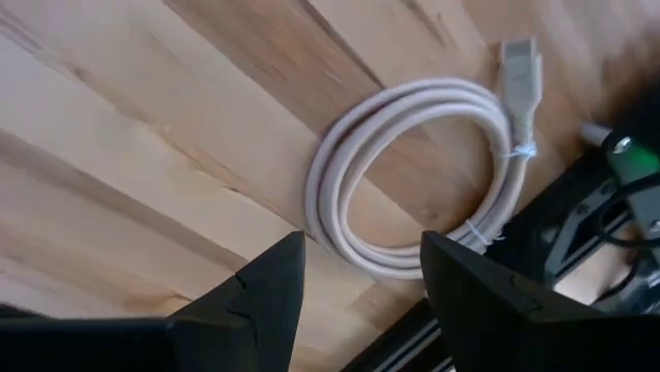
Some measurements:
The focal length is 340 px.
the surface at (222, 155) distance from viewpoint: 17 cm
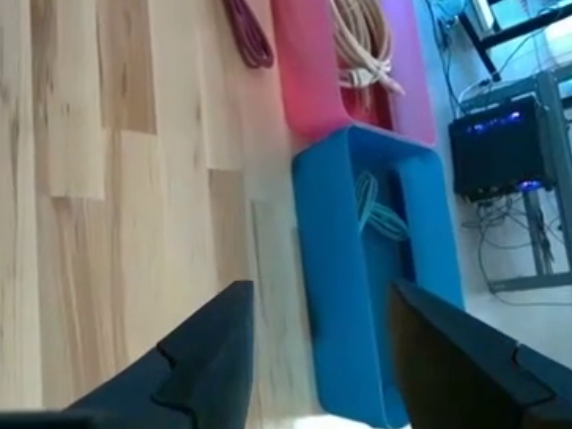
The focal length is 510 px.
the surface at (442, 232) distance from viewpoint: 56 cm
